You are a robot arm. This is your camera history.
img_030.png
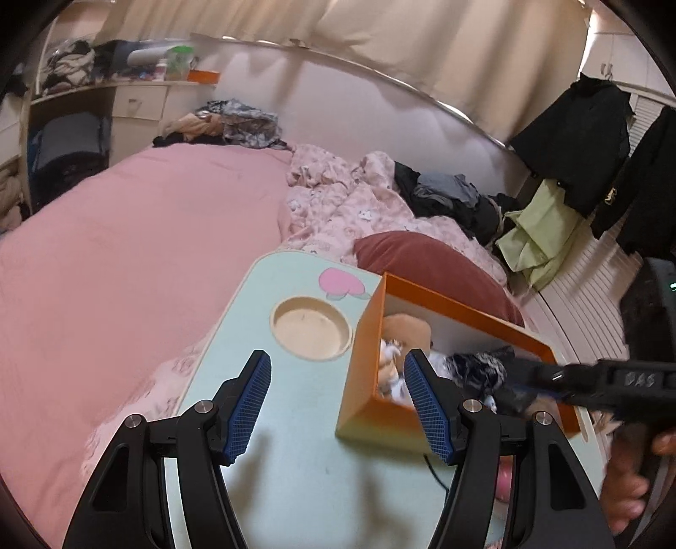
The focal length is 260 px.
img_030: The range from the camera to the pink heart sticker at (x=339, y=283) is 0.310 m.
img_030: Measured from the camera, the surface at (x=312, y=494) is 0.131 m away.
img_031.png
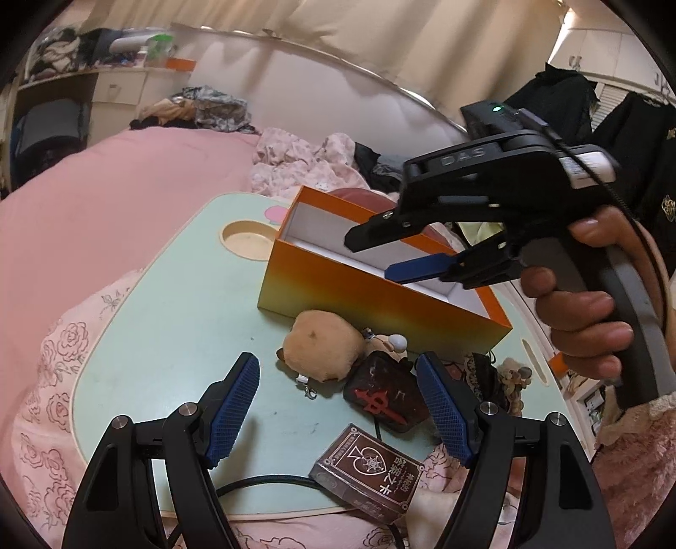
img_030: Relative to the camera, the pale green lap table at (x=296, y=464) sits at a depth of 0.144 m.
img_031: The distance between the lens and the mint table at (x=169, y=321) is 0.160 m.
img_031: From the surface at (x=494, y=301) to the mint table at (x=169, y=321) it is 0.313 m.
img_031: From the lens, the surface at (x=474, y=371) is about 0.172 m away.
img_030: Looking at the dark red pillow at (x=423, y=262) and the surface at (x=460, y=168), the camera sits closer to the dark red pillow at (x=423, y=262).
